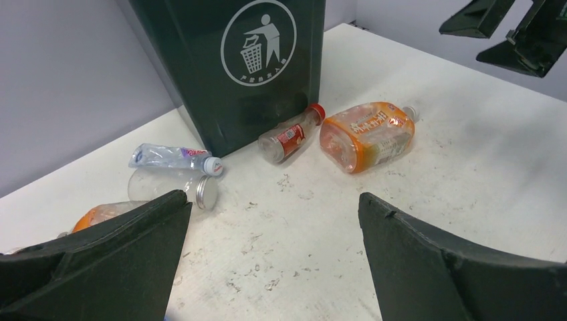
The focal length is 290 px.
If a visual-servo error is the red cap at 315,106's pixel position minus the silver lid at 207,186's, does the x part of that error point right or left? right
Turn the picture a quarter turn clockwise: would the red cap at 315,106 be above or below the silver lid? below
If this photo were flipped upside down, would the silver lid appear above the red cap at 315,106? yes
